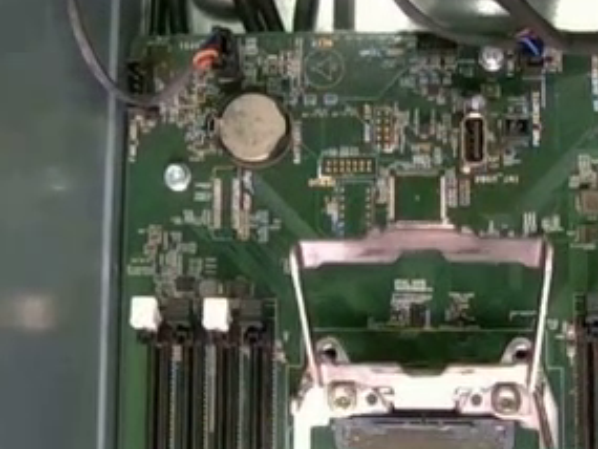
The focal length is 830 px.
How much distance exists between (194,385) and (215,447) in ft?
0.063

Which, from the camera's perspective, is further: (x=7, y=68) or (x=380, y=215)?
(x=380, y=215)

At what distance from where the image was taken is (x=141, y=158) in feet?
0.848

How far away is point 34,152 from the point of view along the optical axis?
0.210 metres

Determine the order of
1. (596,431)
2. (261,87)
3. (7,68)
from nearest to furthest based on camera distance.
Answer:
1. (7,68)
2. (596,431)
3. (261,87)

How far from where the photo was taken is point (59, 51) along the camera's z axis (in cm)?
22.2

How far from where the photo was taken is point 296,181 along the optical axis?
0.820ft

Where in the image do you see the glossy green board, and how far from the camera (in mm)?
(355, 114), 248 mm

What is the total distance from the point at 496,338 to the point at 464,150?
56 millimetres

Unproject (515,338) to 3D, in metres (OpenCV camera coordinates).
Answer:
(0.063, 0.033, 0.236)

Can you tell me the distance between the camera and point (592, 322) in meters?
0.218

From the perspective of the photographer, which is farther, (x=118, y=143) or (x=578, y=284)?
(x=118, y=143)

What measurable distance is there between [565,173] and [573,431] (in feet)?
0.243

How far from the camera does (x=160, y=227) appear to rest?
25.6 cm

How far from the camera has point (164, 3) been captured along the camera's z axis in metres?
0.275

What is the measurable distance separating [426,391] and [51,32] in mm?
138

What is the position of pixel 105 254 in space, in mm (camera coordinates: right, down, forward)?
(-56, 9, 251)

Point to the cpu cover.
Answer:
(416, 246)

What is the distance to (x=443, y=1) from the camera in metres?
0.260
